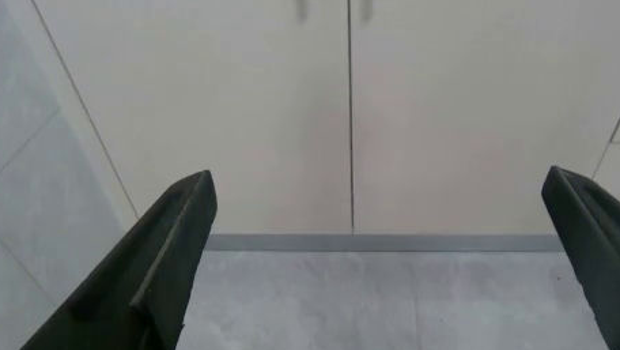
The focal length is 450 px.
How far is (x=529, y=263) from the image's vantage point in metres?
0.905

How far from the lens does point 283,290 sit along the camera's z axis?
3.005 ft

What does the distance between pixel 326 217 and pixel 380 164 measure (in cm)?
16.3

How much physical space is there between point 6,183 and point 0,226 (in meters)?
0.056

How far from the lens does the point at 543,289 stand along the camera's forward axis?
2.817ft

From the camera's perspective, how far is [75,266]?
724mm

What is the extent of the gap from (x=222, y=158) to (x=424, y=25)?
385mm

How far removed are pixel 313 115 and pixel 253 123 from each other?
0.095m

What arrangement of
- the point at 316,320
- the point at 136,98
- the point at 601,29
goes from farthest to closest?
the point at 316,320 > the point at 136,98 > the point at 601,29

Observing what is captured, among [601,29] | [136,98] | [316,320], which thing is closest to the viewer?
[601,29]

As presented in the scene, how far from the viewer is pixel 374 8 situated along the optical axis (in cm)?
56.8

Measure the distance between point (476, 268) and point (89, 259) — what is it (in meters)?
0.749

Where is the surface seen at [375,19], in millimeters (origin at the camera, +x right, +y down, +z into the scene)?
(87, -201, 577)

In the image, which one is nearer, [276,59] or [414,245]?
[276,59]

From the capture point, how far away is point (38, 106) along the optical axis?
0.653 metres

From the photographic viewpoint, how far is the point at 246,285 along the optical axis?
93.1 centimetres

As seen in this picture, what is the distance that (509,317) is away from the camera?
0.824 metres

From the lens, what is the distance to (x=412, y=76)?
626 mm

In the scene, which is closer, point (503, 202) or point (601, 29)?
point (601, 29)

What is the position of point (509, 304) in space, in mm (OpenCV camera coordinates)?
(407, 263, 845)

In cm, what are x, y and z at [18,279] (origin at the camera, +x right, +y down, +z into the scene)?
(-38.6, 14.0, 60.3)

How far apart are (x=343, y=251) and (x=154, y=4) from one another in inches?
23.76

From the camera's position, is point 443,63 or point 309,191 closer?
point 443,63
